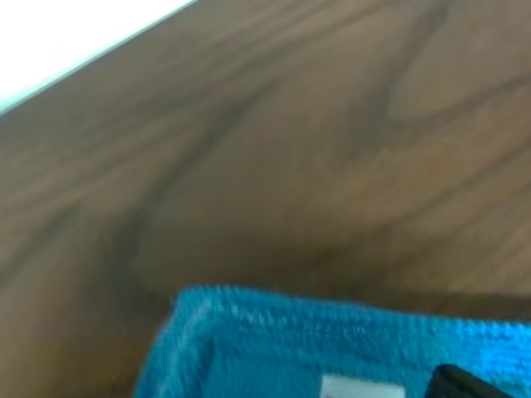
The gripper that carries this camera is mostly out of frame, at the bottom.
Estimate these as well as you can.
Approach-axis distance from fingertips to the cloth seen at x=252, y=381, please. [cm] Tell me briefly.
Around 3.4 centimeters to go.

Sideways, where's the cloth seen at x=252, y=381 compared to the fingertips (cm)? Tell me briefly.
Roughly 1.7 centimeters to the right.

